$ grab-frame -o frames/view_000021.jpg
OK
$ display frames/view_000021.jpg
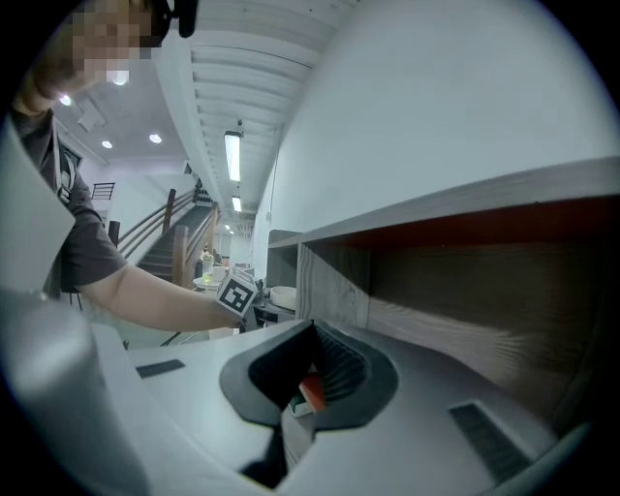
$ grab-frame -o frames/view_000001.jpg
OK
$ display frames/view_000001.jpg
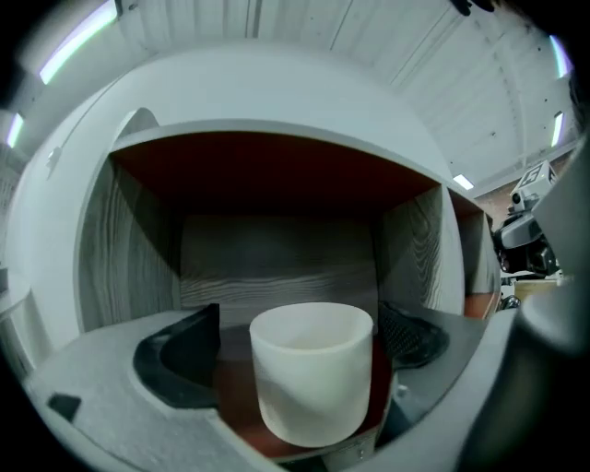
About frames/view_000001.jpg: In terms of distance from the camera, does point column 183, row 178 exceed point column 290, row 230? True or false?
False.
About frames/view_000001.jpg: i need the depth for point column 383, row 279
21 centimeters.
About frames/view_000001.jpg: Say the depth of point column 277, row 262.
19 centimeters.
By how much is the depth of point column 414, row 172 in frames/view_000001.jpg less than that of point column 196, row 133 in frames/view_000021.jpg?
118 centimeters.
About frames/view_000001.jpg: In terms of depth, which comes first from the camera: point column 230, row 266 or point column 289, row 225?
Point column 230, row 266.
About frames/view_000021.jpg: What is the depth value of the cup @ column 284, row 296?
31 centimeters.
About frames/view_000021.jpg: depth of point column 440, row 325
13 centimeters.
